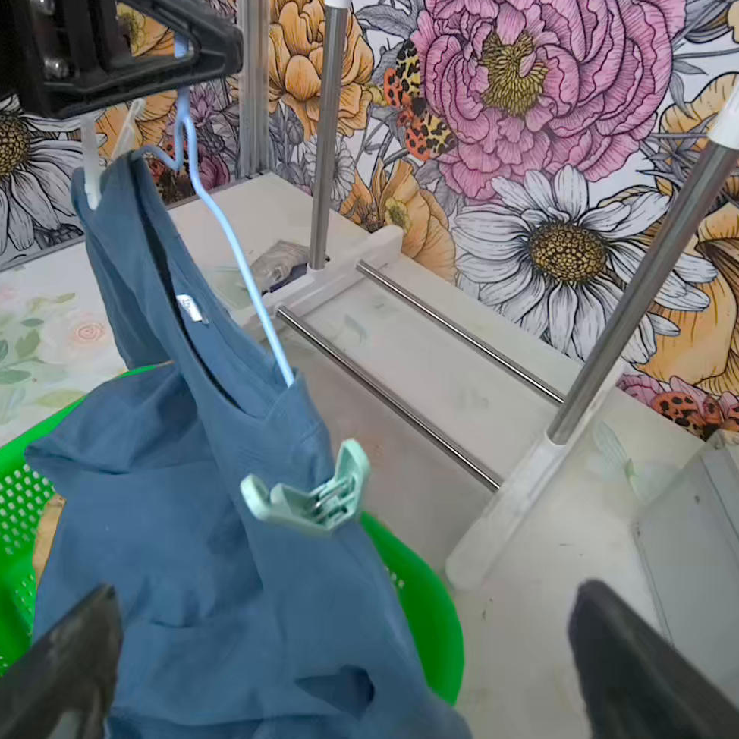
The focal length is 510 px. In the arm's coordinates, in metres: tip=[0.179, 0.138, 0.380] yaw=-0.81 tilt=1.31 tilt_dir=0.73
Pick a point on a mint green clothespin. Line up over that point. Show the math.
Mint green clothespin: pixel (322, 509)
Where the gripper would land: below the picture
Gap right in the picture ~ -0.003 m
Gap up in the picture ~ 0.057 m
Picture right, in the arm's axes = (cos(yaw), sin(yaw)) = (cos(-0.81), sin(-0.81)) = (0.689, -0.724)
Picture up, in the arm's axes = (-sin(yaw), cos(yaw)) = (0.724, 0.689)
Move = gap right * picture right + gap up * picture up = -0.003 * (0.689, -0.724) + 0.057 * (0.724, 0.689) = (0.039, 0.041) m
New position = tip + move = (0.179, 0.138) + (0.039, 0.041) = (0.218, 0.179) m
Length of the move = sqrt(0.039**2 + 0.041**2) = 0.057 m
Lined up before the move (within 0.02 m)? 0.057 >= 0.02, so no
